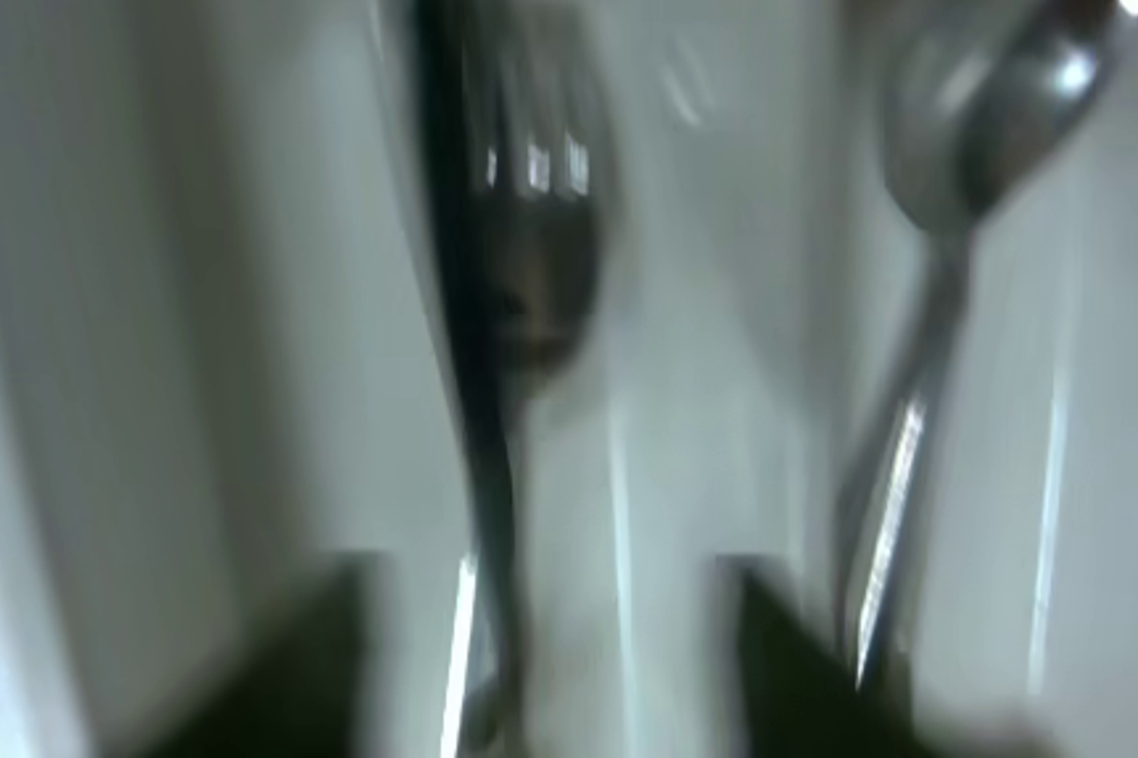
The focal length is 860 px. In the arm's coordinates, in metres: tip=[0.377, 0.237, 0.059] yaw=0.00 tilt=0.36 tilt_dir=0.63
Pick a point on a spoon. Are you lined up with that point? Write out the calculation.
Spoon: pixel (1012, 46)
Where the gripper would land: (434, 397)
Offset right in the image ≈ 0.100 m
Offset up in the image ≈ 0.063 m
Image right, in the arm's axes = (cos(yaw), sin(yaw)) = (cos(0.00), sin(0.00)) = (1.000, 0.000)
Image up, in the arm's axes = (-sin(yaw), cos(yaw)) = (0.000, 1.000)
Move = offset right × image right + offset up × image up = 0.100 × (1.000, 0.000) + 0.063 × (0.000, 1.000) = (0.100, 0.063) m
New position = tip + move = (0.377, 0.237) + (0.100, 0.063) = (0.477, 0.300) m
Distance to move = √(0.100² + 0.063²) = 0.118 m
Lined up (within 0.02 m)? 0.118 ≥ 0.02, so no
